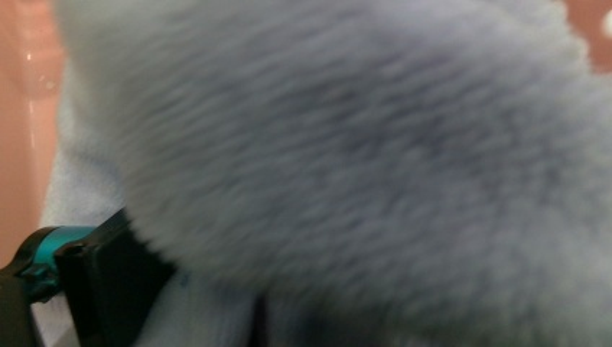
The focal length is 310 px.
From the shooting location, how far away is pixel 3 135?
0.139m

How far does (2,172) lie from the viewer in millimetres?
135

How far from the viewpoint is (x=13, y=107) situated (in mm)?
144
